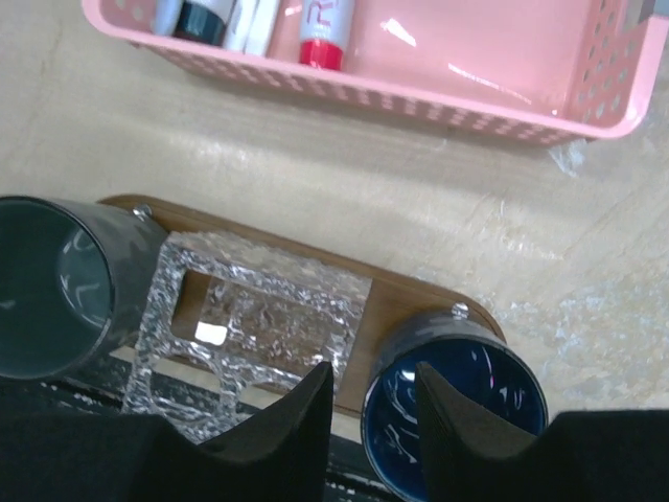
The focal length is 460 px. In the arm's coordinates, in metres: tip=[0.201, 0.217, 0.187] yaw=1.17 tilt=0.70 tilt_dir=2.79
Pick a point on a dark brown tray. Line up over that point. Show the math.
Dark brown tray: at (401, 297)
Going straight down, the gripper lands at: (384, 304)
Error right in the picture ≈ 0.012 m
Error up in the picture ≈ 0.004 m
Picture right, in the arm's axes = (cos(yaw), sin(yaw)) = (cos(1.17), sin(1.17)) = (0.390, 0.921)
Picture up, in the arm's axes = (-sin(yaw), cos(yaw)) = (-0.921, 0.390)
Move = error right · picture right + error up · picture up = 0.012 · (0.390, 0.921) + 0.004 · (-0.921, 0.390) = (0.001, 0.013) m
Goal = tip + move = (0.201, 0.217) + (0.001, 0.013) = (0.202, 0.230) m
Distance to move = √(0.001² + 0.013²) = 0.013 m
Already lined up (within 0.02 m)? 0.013 < 0.02, so yes
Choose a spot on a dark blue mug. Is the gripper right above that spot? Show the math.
Dark blue mug: at (439, 339)
Going straight down, the gripper lands at: (384, 304)
Error right in the picture ≈ 0.028 m
Error up in the picture ≈ -0.005 m
Picture right, in the arm's axes = (cos(yaw), sin(yaw)) = (cos(1.17), sin(1.17)) = (0.390, 0.921)
Picture up, in the arm's axes = (-sin(yaw), cos(yaw)) = (-0.921, 0.390)
Move = error right · picture right + error up · picture up = 0.028 · (0.390, 0.921) + (-0.005) · (-0.921, 0.390) = (0.016, 0.024) m
Goal = tip + move = (0.201, 0.217) + (0.016, 0.024) = (0.217, 0.241) m
Distance to move = √(0.016² + 0.024²) = 0.029 m
Lined up (within 0.02 m)? 0.029 ≥ 0.02, so no
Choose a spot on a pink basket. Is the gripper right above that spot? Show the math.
Pink basket: at (556, 88)
Going straight down, the gripper lands at: (384, 304)
Error right in the picture ≈ 0.119 m
Error up in the picture ≈ 0.145 m
Picture right, in the arm's axes = (cos(yaw), sin(yaw)) = (cos(1.17), sin(1.17)) = (0.390, 0.921)
Picture up, in the arm's axes = (-sin(yaw), cos(yaw)) = (-0.921, 0.390)
Move = error right · picture right + error up · picture up = 0.119 · (0.390, 0.921) + 0.145 · (-0.921, 0.390) = (-0.087, 0.166) m
Goal = tip + move = (0.201, 0.217) + (-0.087, 0.166) = (0.114, 0.383) m
Distance to move = √((-0.087)² + 0.166²) = 0.187 m
Lined up (within 0.02 m)? 0.187 ≥ 0.02, so no
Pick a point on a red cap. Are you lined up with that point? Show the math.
Red cap: at (319, 52)
Going straight down, the gripper lands at: (384, 304)
Error right in the picture ≈ -0.038 m
Error up in the picture ≈ 0.159 m
Picture right, in the arm's axes = (cos(yaw), sin(yaw)) = (cos(1.17), sin(1.17)) = (0.390, 0.921)
Picture up, in the arm's axes = (-sin(yaw), cos(yaw)) = (-0.921, 0.390)
Move = error right · picture right + error up · picture up = -0.038 · (0.390, 0.921) + 0.159 · (-0.921, 0.390) = (-0.161, 0.027) m
Goal = tip + move = (0.201, 0.217) + (-0.161, 0.027) = (0.040, 0.244) m
Distance to move = √((-0.161)² + 0.027²) = 0.163 m
Lined up (within 0.02 m)? 0.163 ≥ 0.02, so no
